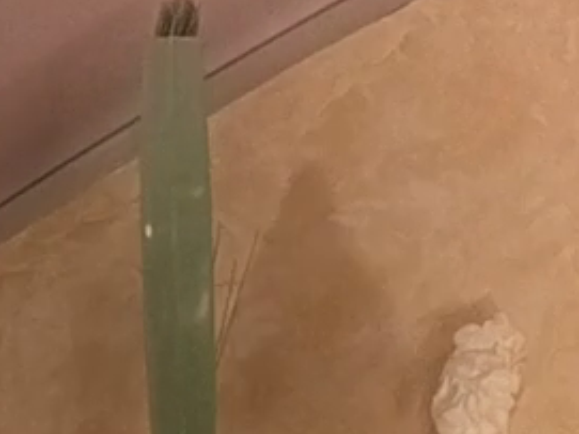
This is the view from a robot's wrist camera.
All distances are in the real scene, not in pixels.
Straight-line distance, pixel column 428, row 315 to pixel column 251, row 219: 2.9 inches.
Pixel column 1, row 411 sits 10.3 inches from the camera.
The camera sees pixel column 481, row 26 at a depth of 11.5 inches.
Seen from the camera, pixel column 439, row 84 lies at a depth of 11.2 inches.
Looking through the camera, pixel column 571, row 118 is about 10.4 inches away.
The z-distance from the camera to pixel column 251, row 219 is 10.8 inches.
